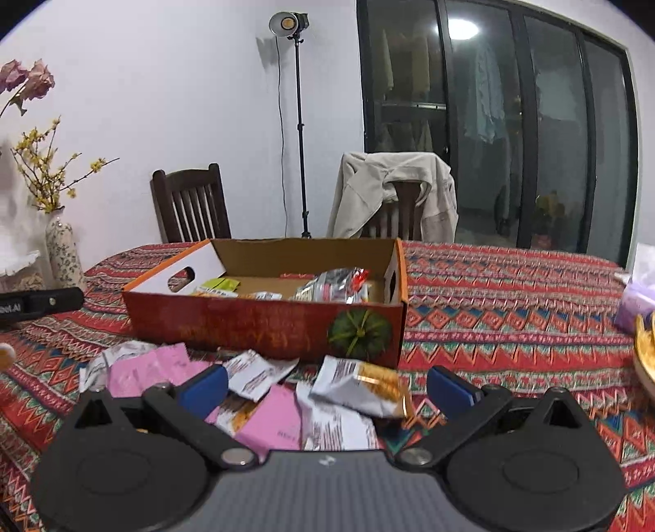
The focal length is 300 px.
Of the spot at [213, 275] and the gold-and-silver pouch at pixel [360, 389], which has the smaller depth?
gold-and-silver pouch at pixel [360, 389]
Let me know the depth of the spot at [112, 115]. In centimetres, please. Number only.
60.0
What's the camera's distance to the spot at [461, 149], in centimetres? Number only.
188.9
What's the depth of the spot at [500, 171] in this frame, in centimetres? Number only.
187.3
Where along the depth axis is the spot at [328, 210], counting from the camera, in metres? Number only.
1.880
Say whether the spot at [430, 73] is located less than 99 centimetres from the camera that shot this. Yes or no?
no
